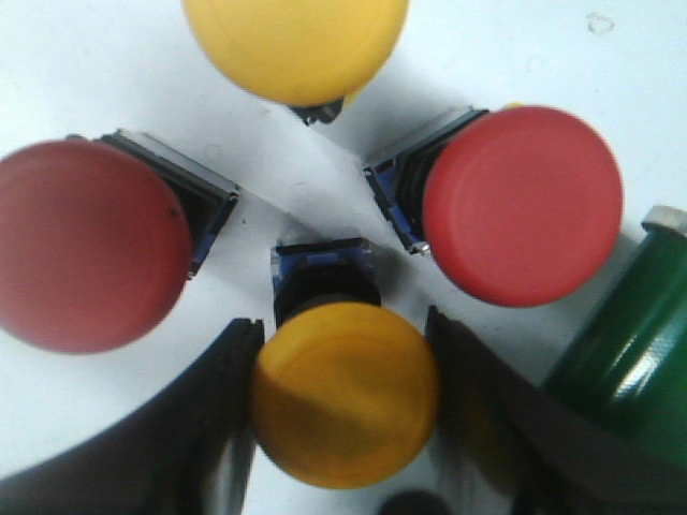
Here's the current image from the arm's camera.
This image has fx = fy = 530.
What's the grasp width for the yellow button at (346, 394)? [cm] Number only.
3.7

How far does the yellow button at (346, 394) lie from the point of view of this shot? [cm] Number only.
10.2

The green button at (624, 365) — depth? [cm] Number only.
11.6

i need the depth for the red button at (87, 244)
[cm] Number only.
9.1

